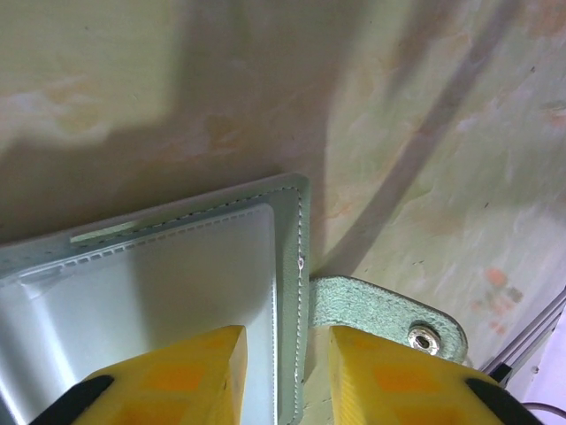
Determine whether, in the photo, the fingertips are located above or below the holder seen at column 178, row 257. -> below
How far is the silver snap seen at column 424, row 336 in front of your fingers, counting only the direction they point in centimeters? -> about 0.9 cm
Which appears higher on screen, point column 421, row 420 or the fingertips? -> the fingertips
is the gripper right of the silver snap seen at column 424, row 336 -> no
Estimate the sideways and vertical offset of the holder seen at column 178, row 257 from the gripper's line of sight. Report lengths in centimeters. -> 2.4 cm to the left, 2.6 cm up
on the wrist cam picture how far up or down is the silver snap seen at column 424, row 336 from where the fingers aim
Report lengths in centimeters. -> 1.5 cm down
